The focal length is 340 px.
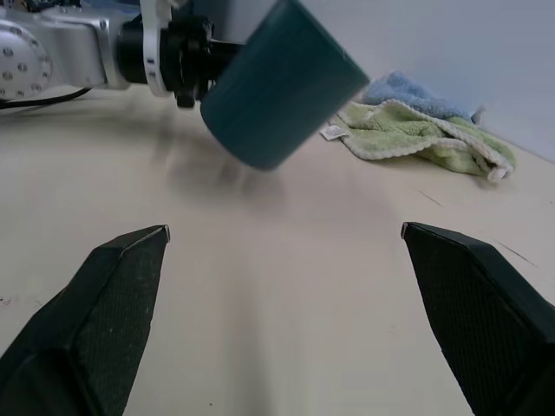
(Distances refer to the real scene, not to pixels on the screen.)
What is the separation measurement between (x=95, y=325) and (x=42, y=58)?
29.3 cm

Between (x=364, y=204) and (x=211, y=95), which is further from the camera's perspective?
(x=364, y=204)

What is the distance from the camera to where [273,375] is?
0.16m

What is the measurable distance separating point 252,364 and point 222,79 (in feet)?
0.56

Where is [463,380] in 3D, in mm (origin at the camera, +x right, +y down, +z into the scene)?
(41, 37, 72)

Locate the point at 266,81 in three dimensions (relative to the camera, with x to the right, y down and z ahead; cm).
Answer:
(-0.4, -7.5, 20.4)

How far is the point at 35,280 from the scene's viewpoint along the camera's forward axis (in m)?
0.18

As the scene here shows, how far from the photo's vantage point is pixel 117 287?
0.225 feet

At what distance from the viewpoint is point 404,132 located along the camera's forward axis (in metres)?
0.44

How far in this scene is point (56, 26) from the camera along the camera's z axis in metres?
0.26

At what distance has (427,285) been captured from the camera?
8.8 centimetres

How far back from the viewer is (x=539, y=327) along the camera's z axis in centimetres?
5.6

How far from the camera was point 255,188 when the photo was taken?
0.973ft

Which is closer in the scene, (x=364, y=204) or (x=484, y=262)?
(x=484, y=262)

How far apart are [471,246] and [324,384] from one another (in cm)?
12.1

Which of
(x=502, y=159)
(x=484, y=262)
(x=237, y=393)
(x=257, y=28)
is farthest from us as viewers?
(x=502, y=159)

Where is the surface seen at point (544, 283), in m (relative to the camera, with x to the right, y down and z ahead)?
(0.212, 0.059, 0.265)

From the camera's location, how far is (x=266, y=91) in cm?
20.6

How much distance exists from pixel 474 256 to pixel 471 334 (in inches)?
0.63

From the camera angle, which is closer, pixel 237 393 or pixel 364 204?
pixel 237 393

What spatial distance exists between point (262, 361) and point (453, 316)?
0.380ft

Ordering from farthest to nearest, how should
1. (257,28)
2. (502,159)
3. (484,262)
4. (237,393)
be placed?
(502,159) > (257,28) > (237,393) > (484,262)

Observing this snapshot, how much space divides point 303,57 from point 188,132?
0.20m
